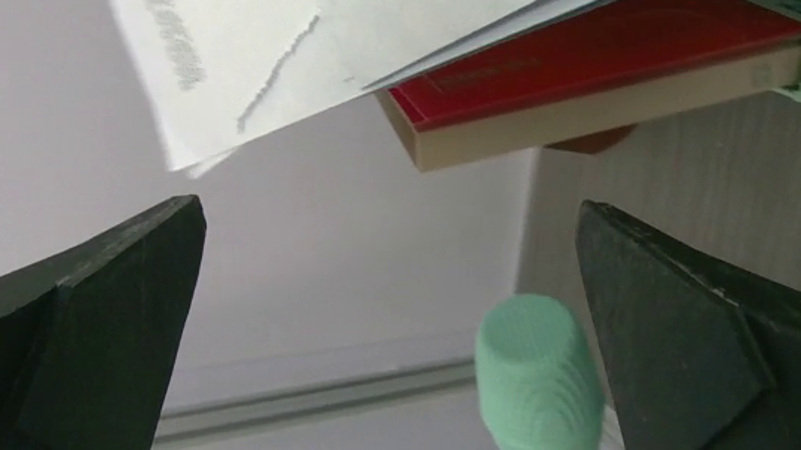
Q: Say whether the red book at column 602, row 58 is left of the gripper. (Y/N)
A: N.
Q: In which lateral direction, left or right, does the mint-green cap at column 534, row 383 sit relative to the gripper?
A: Right.
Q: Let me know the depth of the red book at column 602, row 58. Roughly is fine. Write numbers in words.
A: Twelve inches.
